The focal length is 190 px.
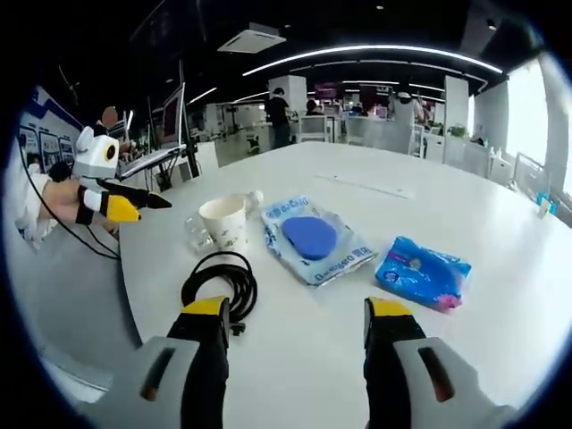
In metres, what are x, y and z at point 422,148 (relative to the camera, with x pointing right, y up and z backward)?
(1.951, 1.055, -2.259)

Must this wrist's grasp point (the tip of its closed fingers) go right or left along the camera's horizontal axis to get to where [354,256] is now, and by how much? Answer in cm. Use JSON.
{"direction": "right", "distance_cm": 6.7}

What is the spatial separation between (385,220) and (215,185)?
0.514 metres

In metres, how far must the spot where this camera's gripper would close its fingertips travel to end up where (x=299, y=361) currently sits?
0.085

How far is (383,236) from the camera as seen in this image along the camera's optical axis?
0.299 meters

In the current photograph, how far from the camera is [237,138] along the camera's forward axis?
452.0cm

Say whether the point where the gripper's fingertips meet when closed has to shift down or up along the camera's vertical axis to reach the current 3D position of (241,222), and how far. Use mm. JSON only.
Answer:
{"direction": "up", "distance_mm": 48}

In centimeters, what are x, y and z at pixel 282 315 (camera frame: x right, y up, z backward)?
(-1.4, -11.0, -19.3)

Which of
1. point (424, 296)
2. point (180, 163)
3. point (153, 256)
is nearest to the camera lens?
point (424, 296)

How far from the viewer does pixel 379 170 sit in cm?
61.0

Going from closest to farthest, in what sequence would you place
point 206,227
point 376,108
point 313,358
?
point 313,358
point 206,227
point 376,108

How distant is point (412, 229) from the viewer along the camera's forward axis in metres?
0.307

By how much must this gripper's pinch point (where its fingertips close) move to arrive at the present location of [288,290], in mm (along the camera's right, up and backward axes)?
(-20, -35, -96)

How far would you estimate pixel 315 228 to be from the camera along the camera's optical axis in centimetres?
31.4

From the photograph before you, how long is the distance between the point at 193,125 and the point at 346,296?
18.050 ft

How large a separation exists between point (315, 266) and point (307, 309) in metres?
0.064

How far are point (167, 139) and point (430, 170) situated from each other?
3.697 ft

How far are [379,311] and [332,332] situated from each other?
0.390 ft

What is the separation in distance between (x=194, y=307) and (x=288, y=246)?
0.209 meters

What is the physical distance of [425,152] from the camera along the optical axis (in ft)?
7.459

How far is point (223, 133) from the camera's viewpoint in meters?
4.533

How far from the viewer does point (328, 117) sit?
3043 millimetres

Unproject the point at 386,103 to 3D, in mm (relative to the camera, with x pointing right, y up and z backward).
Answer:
(1547, 1934, -2472)

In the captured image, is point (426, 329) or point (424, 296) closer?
point (426, 329)

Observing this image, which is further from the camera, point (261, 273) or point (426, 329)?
point (261, 273)

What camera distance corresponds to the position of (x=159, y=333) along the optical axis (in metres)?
0.155

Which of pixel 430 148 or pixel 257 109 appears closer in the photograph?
pixel 430 148
